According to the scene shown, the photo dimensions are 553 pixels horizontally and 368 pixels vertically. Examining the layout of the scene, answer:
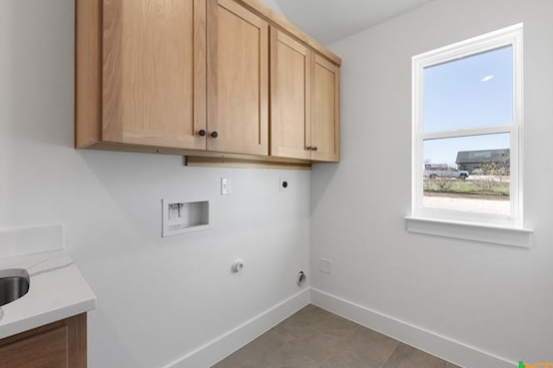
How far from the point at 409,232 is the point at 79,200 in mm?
2083

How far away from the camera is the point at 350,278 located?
2.38 meters

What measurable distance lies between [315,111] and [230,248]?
1.22 metres

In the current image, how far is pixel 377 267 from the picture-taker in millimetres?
2216

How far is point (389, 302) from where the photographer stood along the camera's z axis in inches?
84.8

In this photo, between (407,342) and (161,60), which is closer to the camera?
(161,60)

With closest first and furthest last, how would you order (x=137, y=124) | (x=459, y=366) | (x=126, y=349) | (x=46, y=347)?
1. (x=46, y=347)
2. (x=137, y=124)
3. (x=126, y=349)
4. (x=459, y=366)

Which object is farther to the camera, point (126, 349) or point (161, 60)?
point (126, 349)

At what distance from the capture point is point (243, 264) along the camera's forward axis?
2.02 metres

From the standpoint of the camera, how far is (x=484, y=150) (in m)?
1.77

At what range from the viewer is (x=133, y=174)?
145 centimetres

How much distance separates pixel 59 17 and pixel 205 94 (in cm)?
70

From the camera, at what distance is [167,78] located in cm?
120

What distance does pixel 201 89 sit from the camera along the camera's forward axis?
132 cm

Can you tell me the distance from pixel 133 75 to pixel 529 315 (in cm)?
243

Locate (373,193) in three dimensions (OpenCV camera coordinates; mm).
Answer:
(796, 80, 2208)

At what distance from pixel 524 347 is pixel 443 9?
2.21m

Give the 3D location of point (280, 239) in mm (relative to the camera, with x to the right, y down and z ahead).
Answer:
(40, 479, 2346)

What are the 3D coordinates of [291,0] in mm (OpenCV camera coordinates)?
(132, -1557, 2257)

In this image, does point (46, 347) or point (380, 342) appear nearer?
point (46, 347)

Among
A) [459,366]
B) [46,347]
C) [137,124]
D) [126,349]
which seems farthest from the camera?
[459,366]

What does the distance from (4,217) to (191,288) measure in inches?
38.3

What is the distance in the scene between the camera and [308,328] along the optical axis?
2.24 meters
